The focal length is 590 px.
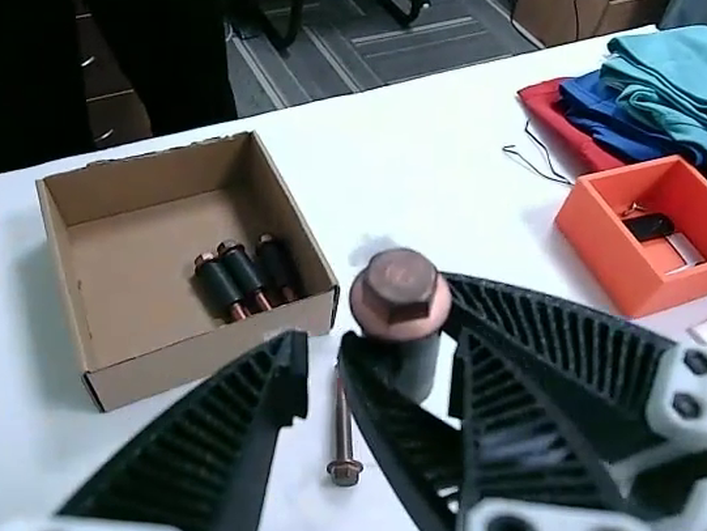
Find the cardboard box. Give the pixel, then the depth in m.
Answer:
[205,360], 0.351 m

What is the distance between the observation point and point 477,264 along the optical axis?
17.52 inches

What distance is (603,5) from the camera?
164.1 centimetres

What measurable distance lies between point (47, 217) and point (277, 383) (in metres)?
0.308

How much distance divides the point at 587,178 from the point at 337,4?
5.185ft

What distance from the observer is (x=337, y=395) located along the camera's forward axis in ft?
1.216

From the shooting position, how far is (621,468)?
0.413ft

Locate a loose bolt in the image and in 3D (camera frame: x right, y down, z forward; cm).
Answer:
(340, 432), at (-0.8, 9.8, 35.1)

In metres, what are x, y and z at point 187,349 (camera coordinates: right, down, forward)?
(-0.095, 0.048, 0.335)

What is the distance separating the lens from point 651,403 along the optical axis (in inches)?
4.81

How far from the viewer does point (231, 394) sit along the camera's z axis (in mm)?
107

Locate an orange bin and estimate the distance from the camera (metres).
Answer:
[610, 245], 0.429 metres

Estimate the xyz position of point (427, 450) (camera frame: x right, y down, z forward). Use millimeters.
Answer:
(15, 37, 119)

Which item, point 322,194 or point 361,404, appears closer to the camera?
point 361,404

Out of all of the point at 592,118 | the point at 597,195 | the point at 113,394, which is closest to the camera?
the point at 113,394

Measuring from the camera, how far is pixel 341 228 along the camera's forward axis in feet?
1.486

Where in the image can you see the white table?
(442,175)

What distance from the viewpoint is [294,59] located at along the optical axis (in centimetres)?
164.4

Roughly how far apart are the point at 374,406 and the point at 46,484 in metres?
0.276

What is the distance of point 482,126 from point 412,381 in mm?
441

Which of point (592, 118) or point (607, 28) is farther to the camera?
point (607, 28)
